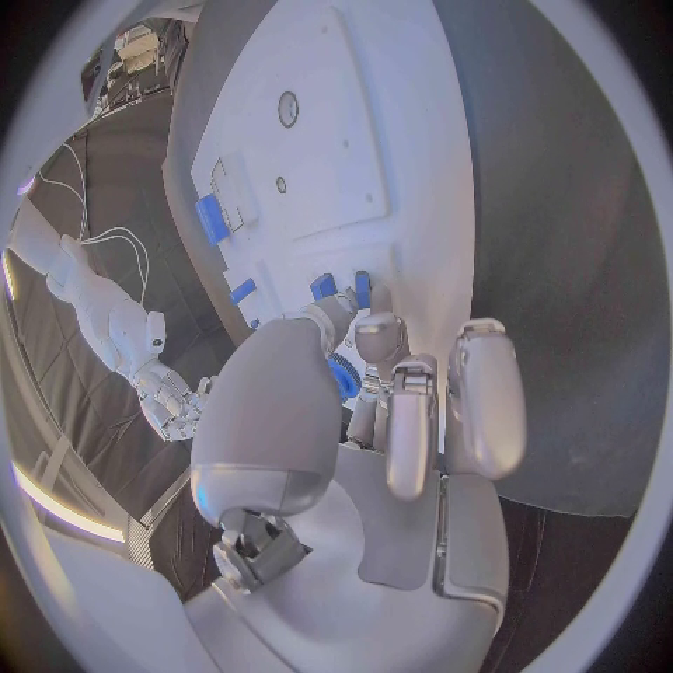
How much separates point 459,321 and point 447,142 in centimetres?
8.9

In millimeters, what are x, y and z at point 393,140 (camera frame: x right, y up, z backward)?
(29, 87, -82)

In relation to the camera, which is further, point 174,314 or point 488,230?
point 174,314

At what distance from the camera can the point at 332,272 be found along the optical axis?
15.7 cm

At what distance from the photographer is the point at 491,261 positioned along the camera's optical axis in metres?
0.089

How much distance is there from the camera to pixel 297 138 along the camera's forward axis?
107mm

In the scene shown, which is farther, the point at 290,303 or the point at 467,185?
the point at 290,303

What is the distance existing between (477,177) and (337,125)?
0.272 feet

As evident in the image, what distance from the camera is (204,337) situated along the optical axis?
964mm

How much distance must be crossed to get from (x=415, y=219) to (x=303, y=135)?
0.294 ft

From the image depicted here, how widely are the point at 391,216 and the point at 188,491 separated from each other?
4.585ft

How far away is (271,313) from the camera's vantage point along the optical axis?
0.863 ft

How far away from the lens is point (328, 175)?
0.111 m

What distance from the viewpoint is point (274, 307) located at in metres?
0.255

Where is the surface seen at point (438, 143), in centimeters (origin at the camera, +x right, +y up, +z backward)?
(5.0, 7.8, -7.0)

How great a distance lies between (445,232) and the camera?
9.3 cm

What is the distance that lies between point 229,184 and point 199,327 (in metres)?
1.033

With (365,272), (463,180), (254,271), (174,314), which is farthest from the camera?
(174,314)

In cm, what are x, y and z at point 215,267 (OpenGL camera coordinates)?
(-29.5, 13.4, -38.7)

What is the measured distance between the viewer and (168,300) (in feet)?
2.491

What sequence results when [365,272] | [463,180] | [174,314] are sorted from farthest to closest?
[174,314]
[365,272]
[463,180]
